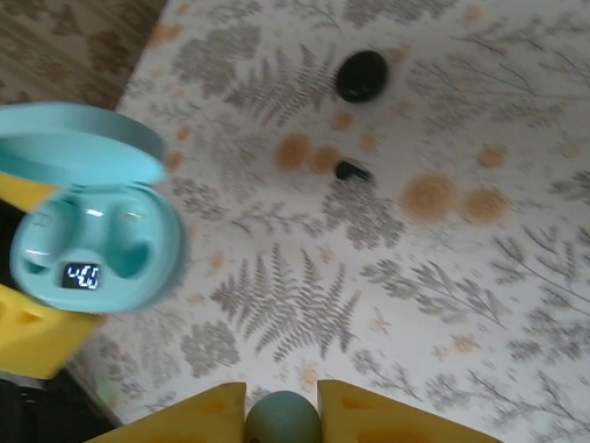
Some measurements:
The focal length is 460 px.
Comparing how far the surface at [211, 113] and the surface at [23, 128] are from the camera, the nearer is the surface at [23, 128].
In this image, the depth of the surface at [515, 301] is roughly 30 centimetres.
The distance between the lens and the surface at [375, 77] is 40 centimetres.
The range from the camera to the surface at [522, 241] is 31 centimetres.
